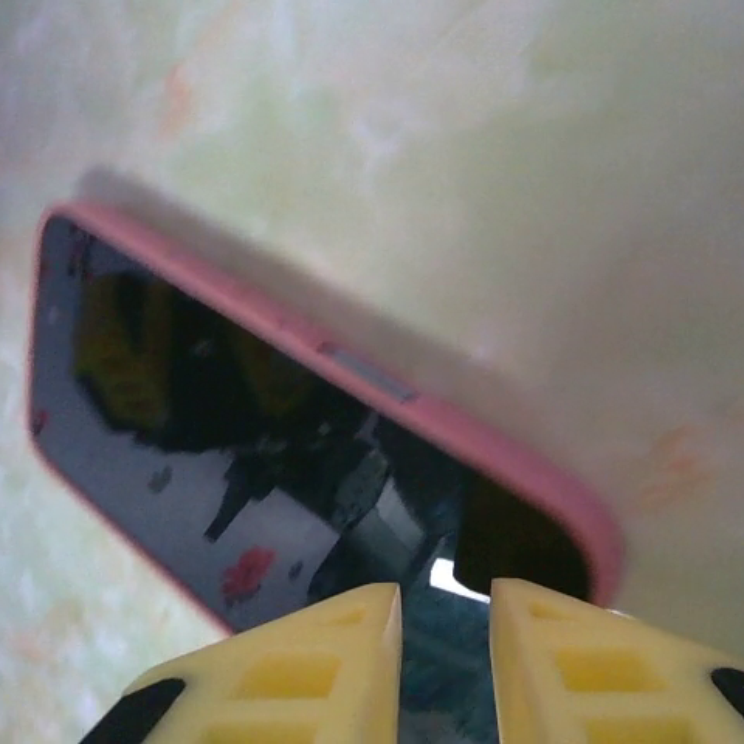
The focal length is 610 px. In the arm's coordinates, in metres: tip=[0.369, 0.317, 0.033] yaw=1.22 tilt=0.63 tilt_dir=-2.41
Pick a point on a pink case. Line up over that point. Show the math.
Pink case: at (547, 493)
Spot straight below the gripper: (469, 589)
Error right in the image ≈ 0.013 m
Error up in the image ≈ 0.017 m
Image right, in the arm's axes = (cos(yaw), sin(yaw)) = (cos(1.22), sin(1.22)) = (0.344, 0.939)
Image up, in the arm's axes = (-sin(yaw), cos(yaw)) = (-0.939, 0.344)
Move = error right × image right + error up × image up = 0.013 × (0.344, 0.939) + 0.017 × (-0.939, 0.344) = (-0.011, 0.018) m
Goal = tip + move = (0.369, 0.317) + (-0.011, 0.018) = (0.358, 0.335) m
Distance to move = √((-0.011)² + 0.018²) = 0.021 m
Lined up already (within 0.02 m)? 0.021 ≥ 0.02, so no
